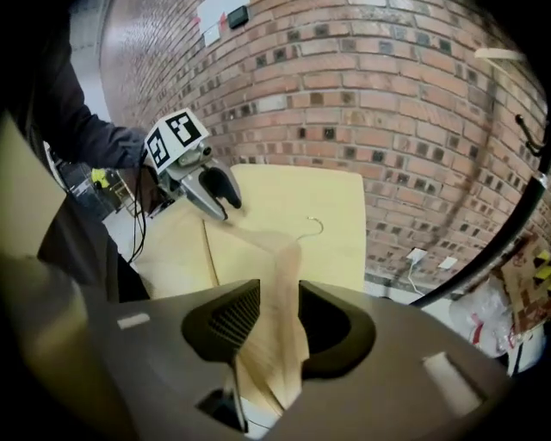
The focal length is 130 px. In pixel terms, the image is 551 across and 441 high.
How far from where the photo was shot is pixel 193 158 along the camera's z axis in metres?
0.181

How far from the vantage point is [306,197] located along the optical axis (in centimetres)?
33.9

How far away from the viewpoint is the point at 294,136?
0.451 meters

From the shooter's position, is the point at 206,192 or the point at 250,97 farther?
the point at 250,97

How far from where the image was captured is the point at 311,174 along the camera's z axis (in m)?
0.448

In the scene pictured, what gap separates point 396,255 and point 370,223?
0.904ft

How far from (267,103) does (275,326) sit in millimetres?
627

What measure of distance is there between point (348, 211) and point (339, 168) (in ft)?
0.831

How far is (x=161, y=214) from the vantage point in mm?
382

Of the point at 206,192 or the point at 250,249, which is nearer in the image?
the point at 206,192

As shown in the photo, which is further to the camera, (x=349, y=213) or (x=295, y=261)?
(x=349, y=213)

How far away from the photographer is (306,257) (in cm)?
20.7

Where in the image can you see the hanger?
(280, 254)

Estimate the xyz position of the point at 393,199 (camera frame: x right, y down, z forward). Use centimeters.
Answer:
(44.4, -7.1, 41.0)

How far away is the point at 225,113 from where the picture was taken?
19.41 inches

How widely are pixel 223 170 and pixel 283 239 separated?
17.7 cm

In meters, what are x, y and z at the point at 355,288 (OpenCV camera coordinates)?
(0.107, 0.099, 0.155)

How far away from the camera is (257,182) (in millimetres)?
450
